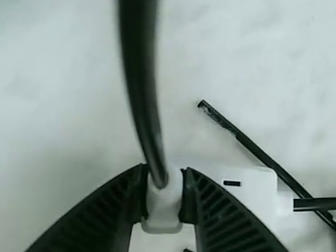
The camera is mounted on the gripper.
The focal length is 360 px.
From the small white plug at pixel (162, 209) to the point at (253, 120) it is 3.2 inches.
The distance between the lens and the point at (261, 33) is 8.0 inches.
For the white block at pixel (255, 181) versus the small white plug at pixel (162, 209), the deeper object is the white block.
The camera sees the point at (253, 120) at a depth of 7.2 inches.
